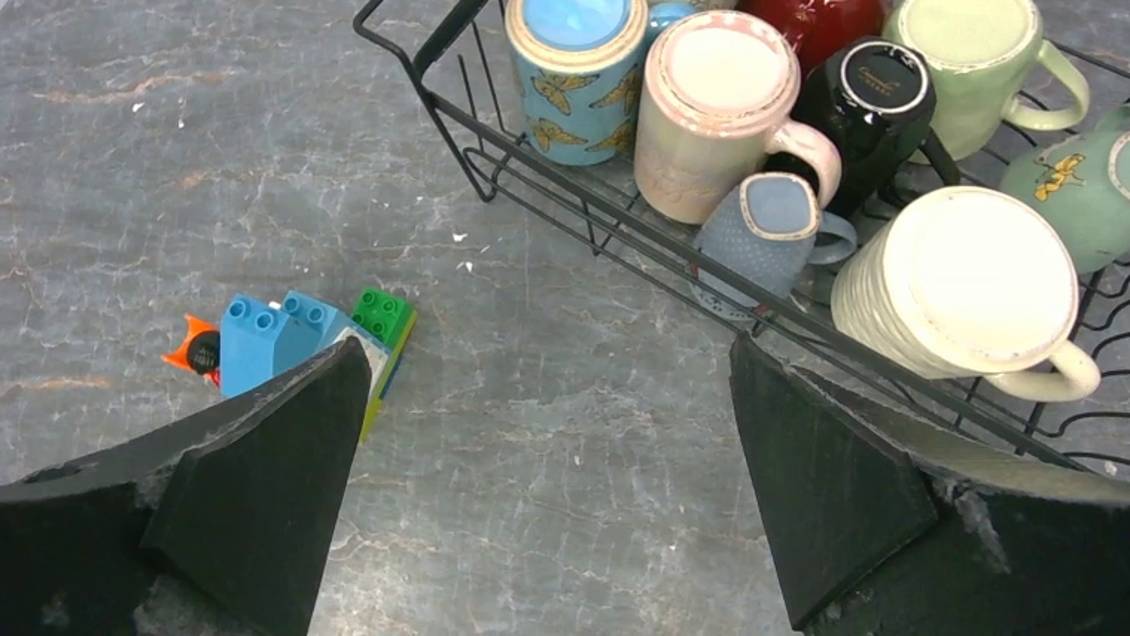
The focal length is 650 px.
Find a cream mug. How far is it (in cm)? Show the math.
Position in the image: (958, 286)
Edge pixels: (957, 376), (997, 192)
Apparent span = sqrt((997 - 957)^2 + (376 - 192)^2) = 188 px
Real span: about 10.2 cm
Depth = focal length * real span / apparent span = 650 * 10.2 / 188 = 35.3 cm
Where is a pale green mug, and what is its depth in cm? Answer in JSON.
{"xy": [966, 18], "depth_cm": 37.5}
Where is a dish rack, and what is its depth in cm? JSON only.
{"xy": [1111, 434], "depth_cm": 40.4}
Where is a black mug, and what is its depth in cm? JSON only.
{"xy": [865, 99], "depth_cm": 34.5}
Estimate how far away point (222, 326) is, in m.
0.310
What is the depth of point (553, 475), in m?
0.422
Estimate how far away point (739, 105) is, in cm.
34.3
